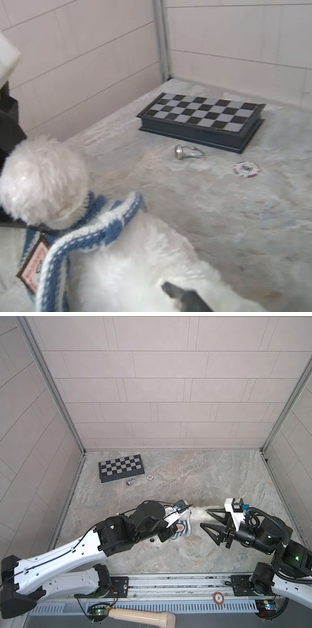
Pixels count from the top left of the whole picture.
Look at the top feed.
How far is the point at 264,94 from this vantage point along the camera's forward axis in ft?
2.629

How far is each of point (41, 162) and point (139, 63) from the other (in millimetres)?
835

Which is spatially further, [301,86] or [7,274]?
[301,86]

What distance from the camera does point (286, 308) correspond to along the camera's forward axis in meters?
0.400

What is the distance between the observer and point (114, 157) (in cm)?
66.3

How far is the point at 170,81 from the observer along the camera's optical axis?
938 millimetres

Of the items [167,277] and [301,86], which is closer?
[167,277]

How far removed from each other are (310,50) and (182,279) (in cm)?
66.2

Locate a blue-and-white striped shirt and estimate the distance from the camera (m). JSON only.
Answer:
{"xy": [84, 237], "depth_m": 0.139}

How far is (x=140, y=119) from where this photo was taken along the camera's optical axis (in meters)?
0.774

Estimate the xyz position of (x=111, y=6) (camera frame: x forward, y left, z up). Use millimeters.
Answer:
(786, 129, 392)

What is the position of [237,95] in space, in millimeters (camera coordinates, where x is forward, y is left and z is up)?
(814, -196, 145)

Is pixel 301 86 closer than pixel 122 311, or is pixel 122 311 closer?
pixel 122 311

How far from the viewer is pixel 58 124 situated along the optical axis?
79.8 centimetres

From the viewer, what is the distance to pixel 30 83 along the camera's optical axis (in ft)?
2.300

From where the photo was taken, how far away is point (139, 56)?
2.987ft

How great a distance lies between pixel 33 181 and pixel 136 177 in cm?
47.8

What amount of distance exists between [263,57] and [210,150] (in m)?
0.272
